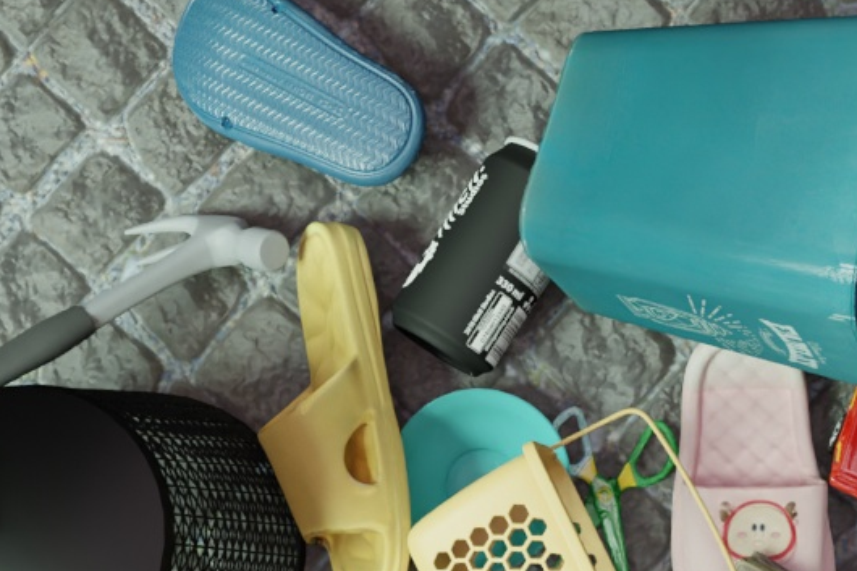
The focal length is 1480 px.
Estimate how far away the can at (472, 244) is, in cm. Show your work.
Edges: (538, 149), (415, 343)
Real size ≈ 15.3 cm
Size in the image = √((538 - 415)² + (343 - 149)²) = 230 px
Distance from the camera = focal length · real size / size in the image = 1480 · 15.3 / 230 = 98.5 cm
